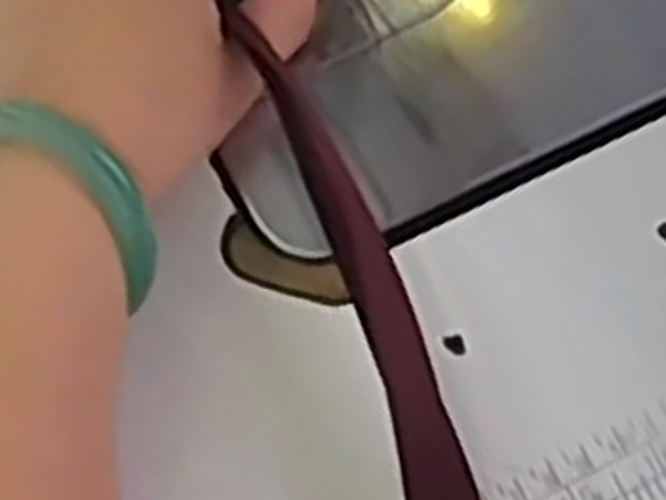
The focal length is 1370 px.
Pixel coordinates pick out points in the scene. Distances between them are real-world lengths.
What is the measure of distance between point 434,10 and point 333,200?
0.08 m

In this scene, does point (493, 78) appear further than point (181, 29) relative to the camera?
Yes

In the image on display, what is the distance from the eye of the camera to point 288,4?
402 mm

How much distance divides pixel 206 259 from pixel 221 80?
0.05 metres

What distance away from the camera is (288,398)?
14.64 inches

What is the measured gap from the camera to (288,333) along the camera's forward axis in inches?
14.90

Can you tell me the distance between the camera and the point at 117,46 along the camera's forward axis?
1.151 ft

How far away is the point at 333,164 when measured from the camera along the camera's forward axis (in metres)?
0.36

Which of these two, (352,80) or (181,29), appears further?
(352,80)

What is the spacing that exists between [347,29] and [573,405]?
12.8 centimetres

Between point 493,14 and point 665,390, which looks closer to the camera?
point 665,390

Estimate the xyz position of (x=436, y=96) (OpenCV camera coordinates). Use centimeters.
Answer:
(3.0, -4.4, 40.1)

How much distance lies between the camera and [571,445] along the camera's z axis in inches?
14.37

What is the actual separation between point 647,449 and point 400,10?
0.15 metres

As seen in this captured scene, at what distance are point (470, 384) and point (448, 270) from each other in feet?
0.11

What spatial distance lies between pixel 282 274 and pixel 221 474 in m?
0.06

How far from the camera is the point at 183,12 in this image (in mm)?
360

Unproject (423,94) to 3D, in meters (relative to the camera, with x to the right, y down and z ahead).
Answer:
(0.026, -0.045, 0.401)

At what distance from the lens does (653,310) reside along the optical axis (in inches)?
14.80

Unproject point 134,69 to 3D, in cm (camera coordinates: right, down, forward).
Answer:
(-5.0, -4.5, 35.2)

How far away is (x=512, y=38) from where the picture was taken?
404 mm
